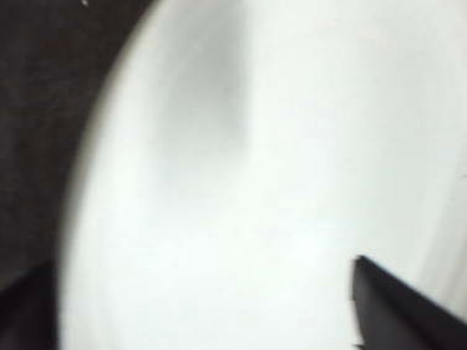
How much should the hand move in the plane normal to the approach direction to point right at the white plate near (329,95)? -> 1.5 in right, 0.9 in up.
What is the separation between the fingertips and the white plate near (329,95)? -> Roughly 3.0 in.
